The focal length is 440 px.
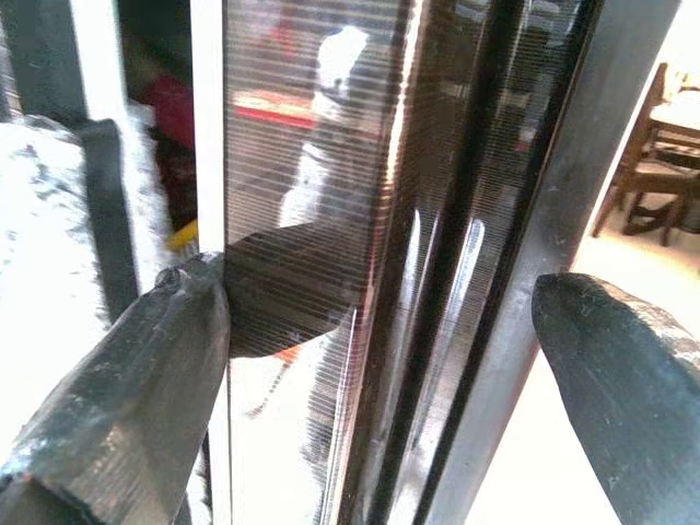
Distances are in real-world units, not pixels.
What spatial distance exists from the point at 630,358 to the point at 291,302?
60mm

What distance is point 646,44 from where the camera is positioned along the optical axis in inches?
3.31

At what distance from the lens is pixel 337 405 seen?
10.1cm

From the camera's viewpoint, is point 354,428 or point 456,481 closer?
point 354,428

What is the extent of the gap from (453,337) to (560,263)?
0.035 m

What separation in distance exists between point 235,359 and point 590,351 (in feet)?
0.243

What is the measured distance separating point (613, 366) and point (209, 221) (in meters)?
0.078

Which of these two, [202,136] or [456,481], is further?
[456,481]

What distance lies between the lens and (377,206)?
0.253 feet

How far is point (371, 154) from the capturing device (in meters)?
0.074

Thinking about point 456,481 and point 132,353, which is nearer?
point 132,353

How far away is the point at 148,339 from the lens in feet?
0.210

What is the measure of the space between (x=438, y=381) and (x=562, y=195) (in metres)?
0.062

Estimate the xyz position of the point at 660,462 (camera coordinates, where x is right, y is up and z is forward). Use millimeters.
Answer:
(44, -29, 62)

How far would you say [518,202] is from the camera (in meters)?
0.103

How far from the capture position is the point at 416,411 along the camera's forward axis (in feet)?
0.434

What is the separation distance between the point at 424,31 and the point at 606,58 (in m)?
0.044

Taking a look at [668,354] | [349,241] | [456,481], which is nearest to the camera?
[668,354]

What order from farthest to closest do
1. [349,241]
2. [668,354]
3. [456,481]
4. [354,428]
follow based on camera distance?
[456,481]
[354,428]
[349,241]
[668,354]

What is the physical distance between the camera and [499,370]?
120mm

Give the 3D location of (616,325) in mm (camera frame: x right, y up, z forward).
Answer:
(42, -11, 70)

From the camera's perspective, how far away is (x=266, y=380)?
0.103 metres

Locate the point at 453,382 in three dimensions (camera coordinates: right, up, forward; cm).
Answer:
(3.0, -3.6, 12.7)
